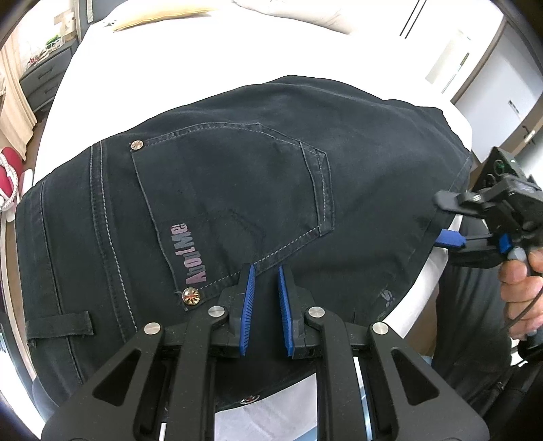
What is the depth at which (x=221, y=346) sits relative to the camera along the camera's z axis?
0.065 meters

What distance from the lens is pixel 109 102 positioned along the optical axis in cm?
24.3

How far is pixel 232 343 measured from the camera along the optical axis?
0.065 meters

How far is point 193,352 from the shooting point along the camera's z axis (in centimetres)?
5.5

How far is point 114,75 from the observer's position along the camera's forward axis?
28.7cm

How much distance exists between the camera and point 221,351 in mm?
65

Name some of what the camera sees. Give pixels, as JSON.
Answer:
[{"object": "white bed", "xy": [210, 71]}]

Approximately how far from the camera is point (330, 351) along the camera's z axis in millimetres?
56
